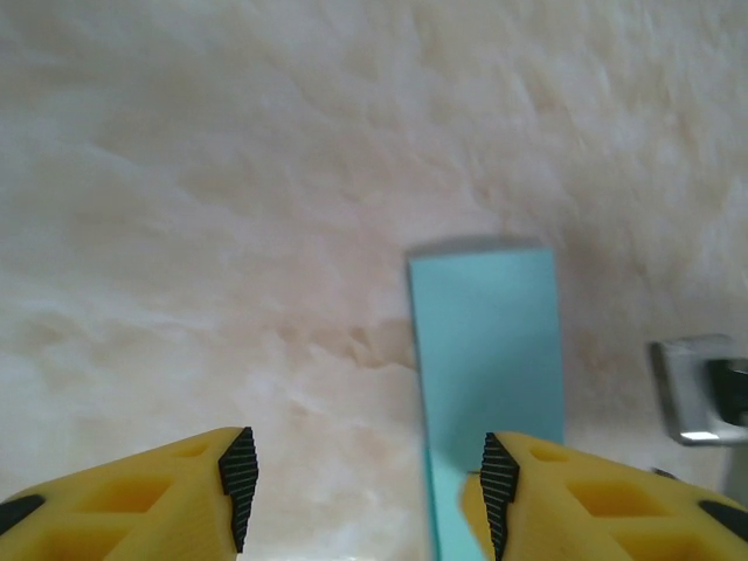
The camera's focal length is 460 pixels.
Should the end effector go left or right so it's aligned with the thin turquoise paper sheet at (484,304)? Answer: right
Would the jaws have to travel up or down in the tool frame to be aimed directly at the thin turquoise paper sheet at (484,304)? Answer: down
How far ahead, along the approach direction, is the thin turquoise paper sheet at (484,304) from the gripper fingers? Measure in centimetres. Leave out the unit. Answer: 16.8
